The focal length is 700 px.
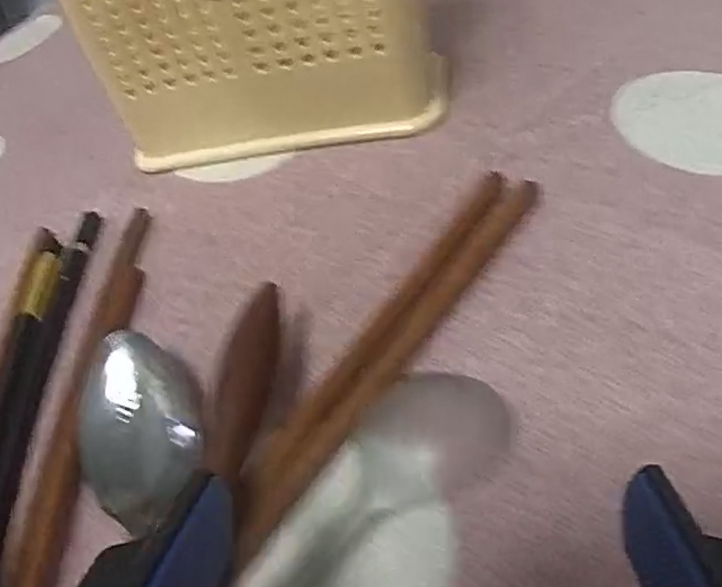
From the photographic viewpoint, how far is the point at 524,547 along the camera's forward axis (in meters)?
0.144

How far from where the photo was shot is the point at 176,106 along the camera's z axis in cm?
26.4

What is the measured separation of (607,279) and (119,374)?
0.140 meters

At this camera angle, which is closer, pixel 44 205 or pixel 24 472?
pixel 24 472

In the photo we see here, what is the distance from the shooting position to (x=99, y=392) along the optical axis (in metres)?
0.182

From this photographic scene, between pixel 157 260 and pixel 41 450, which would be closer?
pixel 41 450

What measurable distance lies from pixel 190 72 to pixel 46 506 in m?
0.164

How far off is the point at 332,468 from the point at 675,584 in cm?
9.9

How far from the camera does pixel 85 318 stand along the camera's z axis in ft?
0.763

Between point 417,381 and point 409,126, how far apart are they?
0.115m

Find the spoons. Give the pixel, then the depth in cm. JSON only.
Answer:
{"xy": [141, 427], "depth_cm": 17.6}

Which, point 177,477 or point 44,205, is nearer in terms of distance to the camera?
point 177,477

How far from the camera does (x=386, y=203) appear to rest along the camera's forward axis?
9.23 inches

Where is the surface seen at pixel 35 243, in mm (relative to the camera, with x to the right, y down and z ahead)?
(-134, -20, 262)

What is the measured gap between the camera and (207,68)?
0.816 feet

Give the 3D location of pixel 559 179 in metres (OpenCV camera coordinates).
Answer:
(0.066, -0.038, 0.224)

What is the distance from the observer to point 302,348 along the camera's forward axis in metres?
0.199

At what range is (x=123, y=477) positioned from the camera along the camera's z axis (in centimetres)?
17.4
